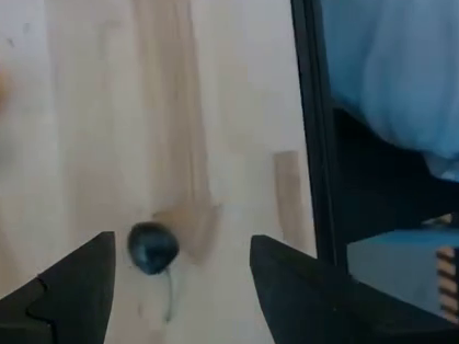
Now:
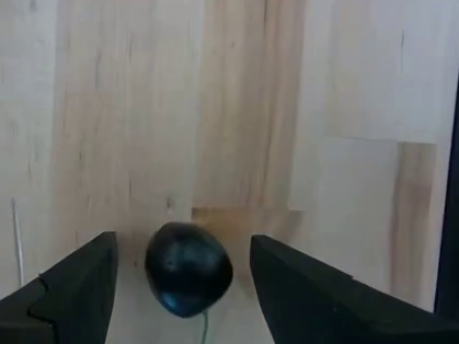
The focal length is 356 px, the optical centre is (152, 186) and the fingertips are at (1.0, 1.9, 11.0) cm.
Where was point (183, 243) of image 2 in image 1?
[147, 233]
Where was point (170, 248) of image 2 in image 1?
[139, 236]
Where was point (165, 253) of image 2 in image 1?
[138, 238]
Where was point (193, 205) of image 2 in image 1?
[152, 211]
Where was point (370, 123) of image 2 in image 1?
[252, 144]
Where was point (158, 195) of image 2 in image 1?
[130, 208]
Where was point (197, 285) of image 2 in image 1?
[158, 256]
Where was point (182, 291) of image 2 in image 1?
[149, 260]
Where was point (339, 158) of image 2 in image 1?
[237, 168]
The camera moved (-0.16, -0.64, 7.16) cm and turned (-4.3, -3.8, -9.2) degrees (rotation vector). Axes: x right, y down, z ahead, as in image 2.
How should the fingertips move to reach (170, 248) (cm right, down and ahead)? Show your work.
In image 1: (139, 236)
Lens distortion: small
Corrected for the turn = (139, 236) rotated by (4.3, 3.8, 9.2) degrees = (157, 208)
Parallax in y = 208 − 248 = -40 px
Pixels from centre = 208 − 186 = 22 px
Depth = (focal length × move down − pixels from centre × move ahead) / parallax = (356 × (-0.64) − 22 × 7.16) / (-40) = (-227.84 − 157.52) / (-40) = -385.36 / (-40) = 9.6 cm
Right of the camera = (x − centre x) × depth / focal length = (170 − 152) × 9.6 / 356 = 0.5 cm
Down from the camera = (y − centre y) × depth / focal length = (248 − 186) × 9.6 / 356 = 1.7 cm
From the fingertips = (right, down, depth) − fingertips = (0.5, 1.7, 9.6) − (1.0, 1.9, 11.0) = (-0.5, -0.2, -1.4) cm
If I closed now, would that point be between the fingertips? yes
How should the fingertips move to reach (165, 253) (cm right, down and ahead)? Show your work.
In image 1: (138, 238)
Lens distortion: small
Corrected for the turn = (138, 238) rotated by (4.3, 3.8, 9.2) degrees = (156, 210)
Parallax in y = 210 − 253 = -43 px
Pixels from centre = 210 − 186 = 24 px
Depth = (focal length × move down − pixels from centre × move ahead) / parallax = (356 × (-0.64) − 24 × 7.16) / (-43) = (-227.84 − 171.84) / (-43) = -399.68 / (-43) = 9.3 cm
Right of the camera = (x − centre x) × depth / focal length = (165 − 152) × 9.3 / 356 = 0.3 cm
Down from the camera = (y − centre y) × depth / focal length = (253 − 186) × 9.3 / 356 = 1.8 cm
From the fingertips = (right, down, depth) − fingertips = (0.3, 1.8, 9.3) − (1.0, 1.9, 11.0) = (-0.7, -0.1, -1.7) cm
If I closed now, would that point be between the fingertips? yes
